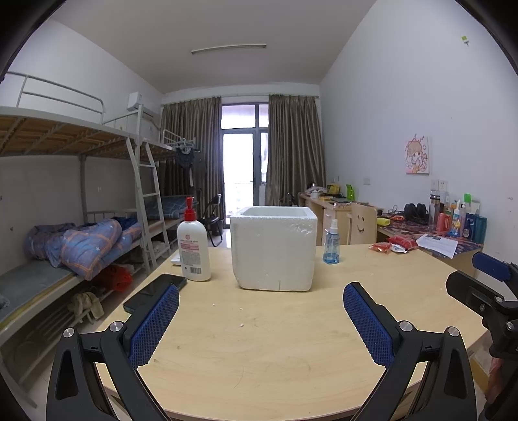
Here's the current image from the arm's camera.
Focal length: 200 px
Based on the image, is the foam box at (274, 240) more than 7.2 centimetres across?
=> Yep
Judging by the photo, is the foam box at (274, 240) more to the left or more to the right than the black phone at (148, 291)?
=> right
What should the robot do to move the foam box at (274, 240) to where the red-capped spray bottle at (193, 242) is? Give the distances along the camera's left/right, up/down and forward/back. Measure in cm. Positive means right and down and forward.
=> (-18.0, +0.8, +4.2)
